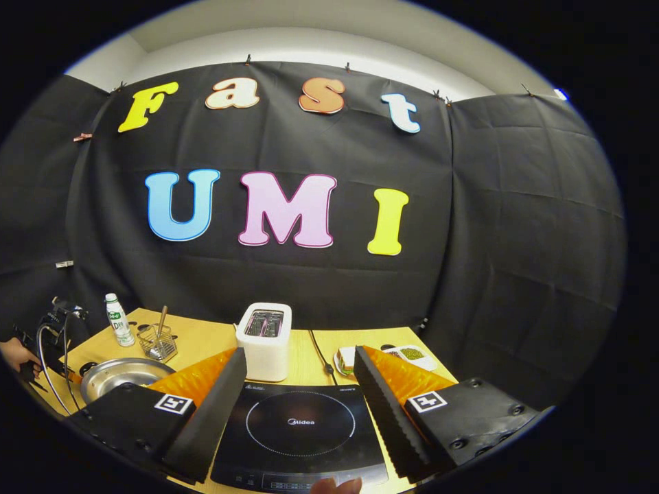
Which is closer to the camera if you compare the white toaster at x=265, y=340 and point x=377, y=267?
The white toaster at x=265, y=340
Can you tell how far point x=207, y=381 is from the camera? I need it in inches.
3 inches
camera to point x=327, y=259 distance pls
I need it in inches.
37 inches
